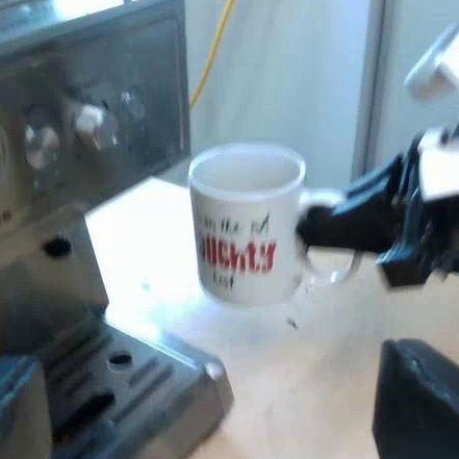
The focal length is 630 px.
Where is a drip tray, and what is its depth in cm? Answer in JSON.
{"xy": [134, 403], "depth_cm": 43.9}
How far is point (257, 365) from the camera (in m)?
0.546
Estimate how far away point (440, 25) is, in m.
1.158
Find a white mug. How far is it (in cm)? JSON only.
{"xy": [250, 196], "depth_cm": 39.5}
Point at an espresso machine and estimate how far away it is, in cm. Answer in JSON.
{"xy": [9, 107], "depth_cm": 26.6}
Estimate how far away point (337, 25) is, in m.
1.254
